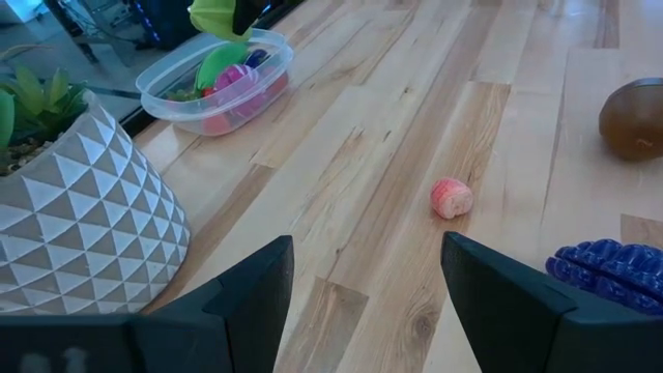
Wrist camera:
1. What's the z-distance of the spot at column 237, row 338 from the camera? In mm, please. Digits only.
63
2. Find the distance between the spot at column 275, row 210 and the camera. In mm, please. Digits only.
285
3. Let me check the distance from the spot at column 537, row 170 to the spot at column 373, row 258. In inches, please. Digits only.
5.7
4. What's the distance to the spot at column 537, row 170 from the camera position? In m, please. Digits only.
0.257
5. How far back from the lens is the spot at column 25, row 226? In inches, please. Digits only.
6.6
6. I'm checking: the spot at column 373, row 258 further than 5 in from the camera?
yes
